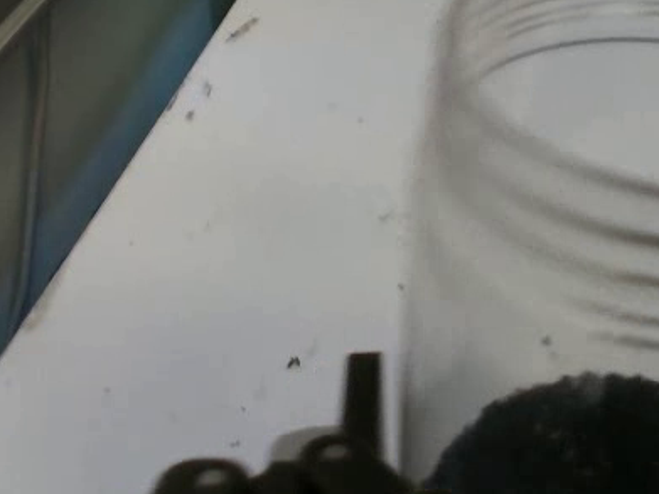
Question: The spot at pixel (196, 454) is how far from the camera?
1. 6.7 inches
2. 3.9 inches
3. 11.5 inches
Answer: 3

Question: Tell me the distance from the viewpoint to the spot at pixel (400, 9).
1. 27.3 inches
2. 16.8 inches
Answer: 2

Question: Estimate the camera's range to the spot at pixel (417, 86).
1. 24.6 inches
2. 15.5 inches
Answer: 2

Question: As seen in the photo, which lies farther from the camera: the spot at pixel (26, 445) or the spot at pixel (393, 73)?
1. the spot at pixel (26, 445)
2. the spot at pixel (393, 73)
Answer: 2

